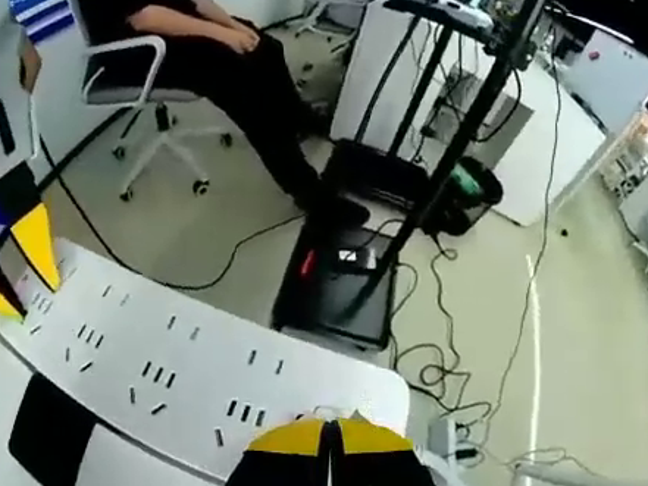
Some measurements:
From this vantage point, how far off is the spot at (487, 363)? Use m. Answer: 0.974
Farther one, the spot at (525, 291) or the spot at (324, 323)? Answer: spot at (525, 291)
Compute the depth of the spot at (589, 278) in camera coordinates. Use m. Answer: 1.465
Compare the spot at (112, 94) with the spot at (268, 336): which one is closer to the camera? Answer: spot at (268, 336)
How far into the scene is the spot at (232, 262), counting from the camera? Use m. Answer: 1.047
The spot at (232, 262) from the spot at (112, 94), distance? Use m. Answer: 0.732
